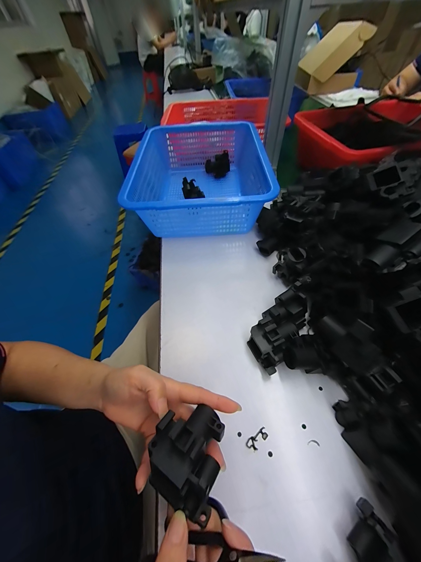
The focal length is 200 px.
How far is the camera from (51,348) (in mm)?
300

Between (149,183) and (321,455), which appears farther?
(149,183)

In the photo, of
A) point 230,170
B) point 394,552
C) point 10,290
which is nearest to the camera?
point 394,552

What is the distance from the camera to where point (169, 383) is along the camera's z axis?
0.225m

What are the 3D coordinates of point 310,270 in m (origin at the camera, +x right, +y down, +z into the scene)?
(0.157, -0.016, 0.323)

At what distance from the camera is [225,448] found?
250mm

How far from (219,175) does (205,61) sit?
5.237ft

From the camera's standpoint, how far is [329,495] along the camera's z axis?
222mm

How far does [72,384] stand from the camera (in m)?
0.252

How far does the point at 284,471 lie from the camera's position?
23.7 cm

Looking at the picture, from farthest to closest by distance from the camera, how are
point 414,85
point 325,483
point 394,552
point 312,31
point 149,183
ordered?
point 312,31
point 414,85
point 149,183
point 325,483
point 394,552

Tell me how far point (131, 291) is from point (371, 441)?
127.3 cm

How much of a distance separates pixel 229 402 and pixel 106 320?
1.237 meters

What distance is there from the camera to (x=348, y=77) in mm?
1146

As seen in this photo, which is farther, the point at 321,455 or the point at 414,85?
the point at 414,85

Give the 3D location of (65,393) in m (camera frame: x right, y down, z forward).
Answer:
(-0.183, 0.141, 0.257)

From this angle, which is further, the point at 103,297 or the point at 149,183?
the point at 103,297

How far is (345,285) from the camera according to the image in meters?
0.267

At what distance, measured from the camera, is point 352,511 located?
0.702 feet

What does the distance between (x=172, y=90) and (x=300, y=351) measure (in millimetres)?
1852

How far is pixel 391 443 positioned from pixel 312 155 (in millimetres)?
728

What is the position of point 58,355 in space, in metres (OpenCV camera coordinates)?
(-0.213, 0.104, 0.287)

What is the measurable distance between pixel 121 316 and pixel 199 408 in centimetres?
119.8
